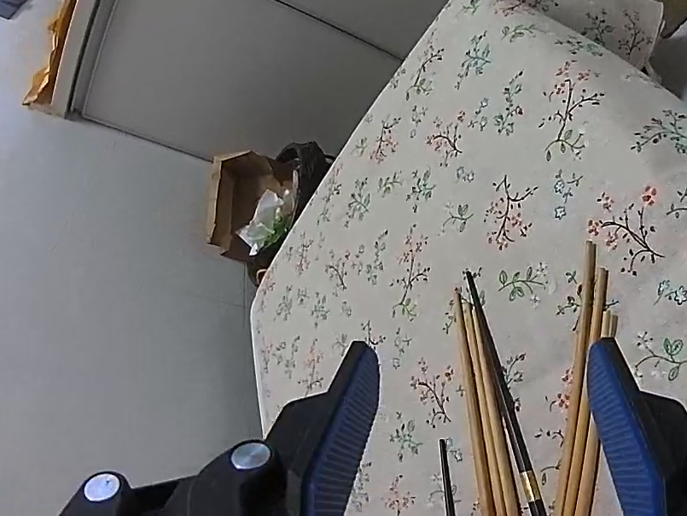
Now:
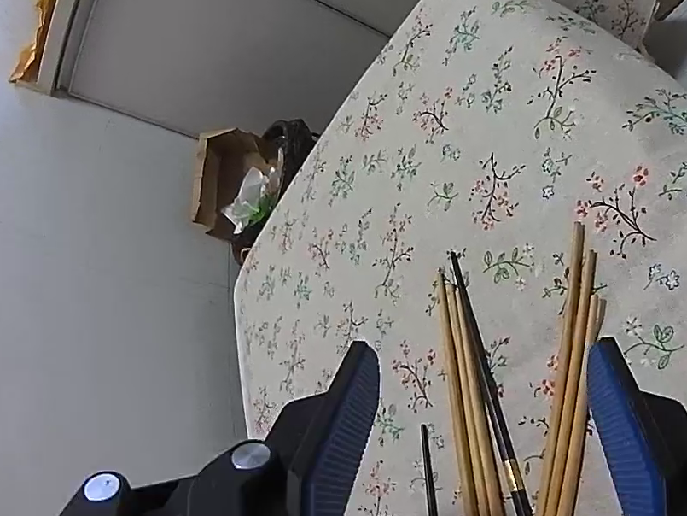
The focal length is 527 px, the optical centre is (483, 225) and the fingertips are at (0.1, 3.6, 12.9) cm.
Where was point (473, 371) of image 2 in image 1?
[490, 386]
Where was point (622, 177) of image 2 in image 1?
[631, 197]
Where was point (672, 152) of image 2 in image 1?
[678, 172]
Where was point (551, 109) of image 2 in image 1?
[562, 132]
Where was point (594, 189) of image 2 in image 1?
[604, 209]
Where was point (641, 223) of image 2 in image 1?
[650, 241]
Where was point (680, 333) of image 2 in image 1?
out of view
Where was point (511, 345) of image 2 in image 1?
[527, 361]
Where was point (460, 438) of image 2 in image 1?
[478, 451]
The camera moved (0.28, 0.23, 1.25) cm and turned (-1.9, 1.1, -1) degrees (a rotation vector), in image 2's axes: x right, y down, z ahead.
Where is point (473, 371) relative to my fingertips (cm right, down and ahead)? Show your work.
Match in image 1: (490, 386)
Lens distortion: small
Without the rotation = (490, 386) rotated by (1.9, -1.1, 1) degrees = (477, 367)
Disparity in x = 477 - 473 = 4 px, too small to triangulate
Depth ≈ 34.6 cm
Right of the camera ≈ -0.7 cm
Down from the camera ≈ 9.8 cm
Offset = (right, down, depth) - fingertips = (-0.7, 9.8, 34.6) - (0.1, 3.6, 12.9) = (-0.8, 6.2, 21.7) cm
Between the fingers? no
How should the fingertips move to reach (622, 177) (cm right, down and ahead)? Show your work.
Match in image 1: (631, 197)
Lens distortion: small
Without the rotation = (631, 197) rotated by (1.9, -1.1, 1) degrees = (621, 182)
Disparity in y = 182 - 177 = 5 px, too small to triangulate
Depth ≈ 29.6 cm
Right of the camera ≈ 8.0 cm
Down from the camera ≈ -2.8 cm
Offset = (right, down, depth) - fingertips = (8.0, -2.8, 29.6) - (0.1, 3.6, 12.9) = (7.9, -6.4, 16.7) cm
Between the fingers? no
